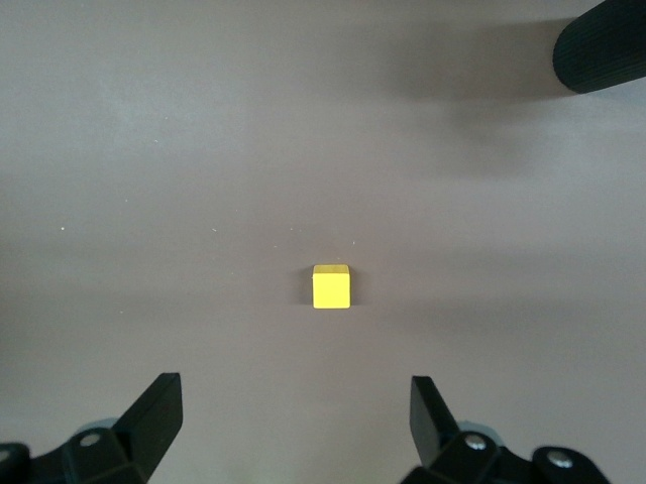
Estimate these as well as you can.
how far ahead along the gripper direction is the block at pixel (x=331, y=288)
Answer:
~35.4 cm
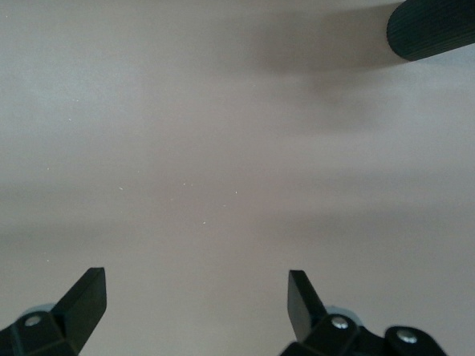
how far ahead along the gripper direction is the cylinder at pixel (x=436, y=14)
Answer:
~22.9 cm
